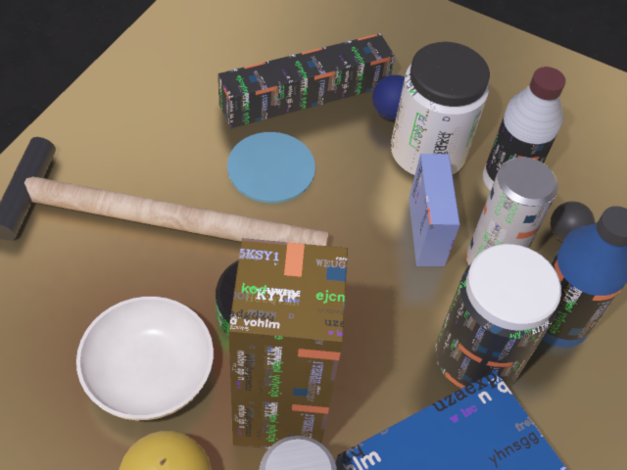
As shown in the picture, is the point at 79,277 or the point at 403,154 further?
the point at 403,154

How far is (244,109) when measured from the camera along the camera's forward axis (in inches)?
35.32

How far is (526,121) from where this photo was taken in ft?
2.616

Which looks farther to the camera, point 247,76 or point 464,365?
point 247,76

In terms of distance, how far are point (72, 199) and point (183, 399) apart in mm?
236

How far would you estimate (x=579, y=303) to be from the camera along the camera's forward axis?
72.6 cm

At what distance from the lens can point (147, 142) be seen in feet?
2.940

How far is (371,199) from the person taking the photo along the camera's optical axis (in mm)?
874

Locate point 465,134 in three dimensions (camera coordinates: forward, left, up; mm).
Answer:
(838, -150, 99)

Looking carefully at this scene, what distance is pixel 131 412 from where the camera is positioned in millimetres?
714

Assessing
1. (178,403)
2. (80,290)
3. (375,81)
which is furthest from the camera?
(375,81)

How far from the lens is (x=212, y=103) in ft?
3.061

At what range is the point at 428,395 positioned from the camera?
2.479 feet

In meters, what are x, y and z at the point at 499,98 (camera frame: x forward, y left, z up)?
(0.966, -0.211, 0.155)

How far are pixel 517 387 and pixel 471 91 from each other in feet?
0.904

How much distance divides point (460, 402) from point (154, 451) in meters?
0.244

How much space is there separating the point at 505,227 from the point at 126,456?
1.223 feet
